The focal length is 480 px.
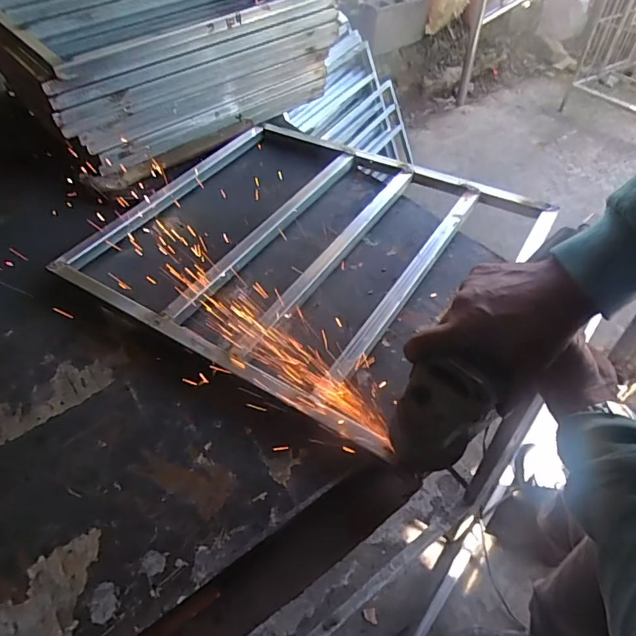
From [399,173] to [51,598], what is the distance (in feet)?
2.290

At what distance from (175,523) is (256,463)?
9.0 cm

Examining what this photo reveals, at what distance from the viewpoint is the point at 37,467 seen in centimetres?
47.7

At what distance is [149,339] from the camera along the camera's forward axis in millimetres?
576

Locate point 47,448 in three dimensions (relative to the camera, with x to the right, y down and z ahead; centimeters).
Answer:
(-28.0, 13.6, 49.4)

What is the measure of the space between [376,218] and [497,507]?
0.828 m

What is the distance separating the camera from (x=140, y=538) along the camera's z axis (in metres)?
0.429

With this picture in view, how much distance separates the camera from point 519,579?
108.0cm

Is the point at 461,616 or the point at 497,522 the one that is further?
the point at 497,522

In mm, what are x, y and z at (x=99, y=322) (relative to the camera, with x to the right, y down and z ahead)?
(-277, 5, 605)

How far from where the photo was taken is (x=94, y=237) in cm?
68.7

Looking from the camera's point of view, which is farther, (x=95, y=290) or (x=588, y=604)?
(x=95, y=290)

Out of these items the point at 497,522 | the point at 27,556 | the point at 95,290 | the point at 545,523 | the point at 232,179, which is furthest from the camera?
the point at 497,522

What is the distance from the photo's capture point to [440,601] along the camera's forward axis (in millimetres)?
1022

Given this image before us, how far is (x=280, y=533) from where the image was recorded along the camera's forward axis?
433 millimetres

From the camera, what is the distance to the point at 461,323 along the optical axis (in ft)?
1.252

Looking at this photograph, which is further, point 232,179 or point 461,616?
point 461,616

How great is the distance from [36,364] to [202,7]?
767 millimetres

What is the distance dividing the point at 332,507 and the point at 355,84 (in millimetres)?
1816

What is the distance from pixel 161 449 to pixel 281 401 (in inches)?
5.25

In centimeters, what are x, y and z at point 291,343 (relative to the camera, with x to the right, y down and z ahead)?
(-3.0, 2.9, 54.3)

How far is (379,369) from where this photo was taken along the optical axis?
21.53 inches

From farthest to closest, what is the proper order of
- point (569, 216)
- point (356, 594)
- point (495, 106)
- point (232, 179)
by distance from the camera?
point (495, 106) → point (569, 216) → point (356, 594) → point (232, 179)
